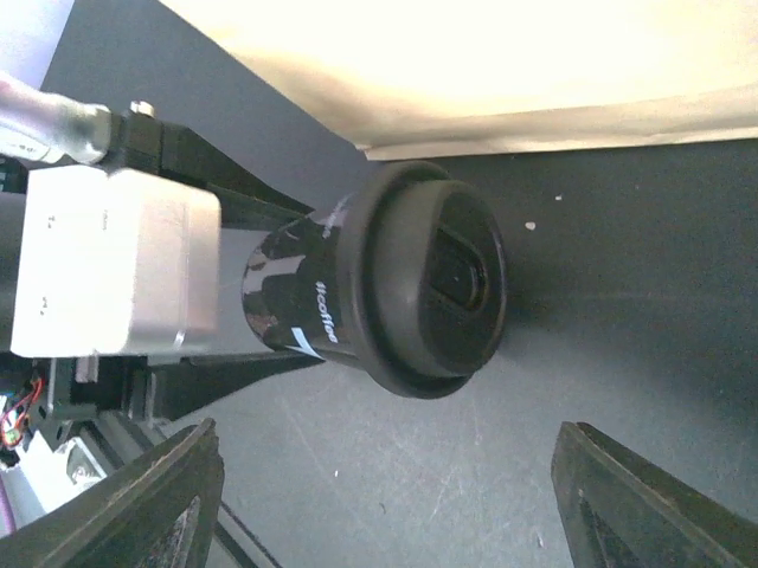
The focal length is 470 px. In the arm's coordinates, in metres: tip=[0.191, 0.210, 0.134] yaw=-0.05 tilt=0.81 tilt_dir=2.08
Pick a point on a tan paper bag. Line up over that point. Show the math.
Tan paper bag: at (409, 77)
Where the gripper would land: (527, 413)
Gap right in the image ≈ -0.016 m
Gap up in the image ≈ 0.124 m
Image right, in the arm's axes = (cos(yaw), sin(yaw)) = (cos(-0.05), sin(-0.05)) = (0.999, -0.050)
Image up, in the arm's axes = (-sin(yaw), cos(yaw)) = (0.050, 0.999)
Move = gap right * image right + gap up * image up = -0.016 * (0.999, -0.050) + 0.124 * (0.050, 0.999) = (-0.010, 0.125) m
Target = tip + move = (0.191, 0.210) + (-0.010, 0.125) = (0.181, 0.335) m
Length of the move = sqrt((-0.010)^2 + 0.125^2) = 0.125 m
Lined up to begin with (within 0.02 m)? 0.125 >= 0.02, so no
